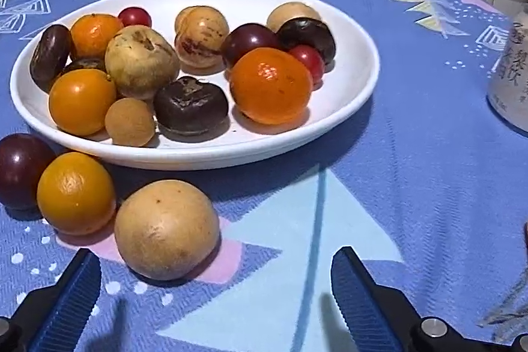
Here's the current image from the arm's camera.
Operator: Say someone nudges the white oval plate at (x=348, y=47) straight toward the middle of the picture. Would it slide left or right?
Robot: left
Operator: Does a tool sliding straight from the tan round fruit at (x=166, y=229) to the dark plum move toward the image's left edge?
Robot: yes
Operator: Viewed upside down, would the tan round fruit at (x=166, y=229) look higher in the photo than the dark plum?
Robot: yes
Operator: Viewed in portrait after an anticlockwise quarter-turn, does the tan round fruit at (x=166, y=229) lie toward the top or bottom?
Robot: bottom
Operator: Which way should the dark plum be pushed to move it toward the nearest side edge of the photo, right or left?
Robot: left
